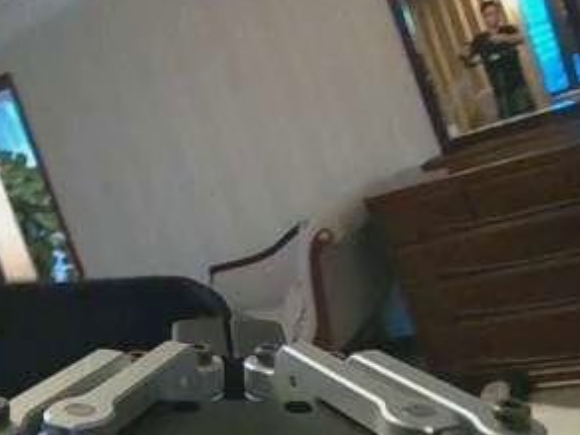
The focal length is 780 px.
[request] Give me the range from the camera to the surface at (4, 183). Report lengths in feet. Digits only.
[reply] 16.0
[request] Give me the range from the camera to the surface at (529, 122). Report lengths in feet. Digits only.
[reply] 10.9
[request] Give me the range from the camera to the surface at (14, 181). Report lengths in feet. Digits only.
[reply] 15.8
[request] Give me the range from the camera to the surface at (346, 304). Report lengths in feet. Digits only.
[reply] 10.8
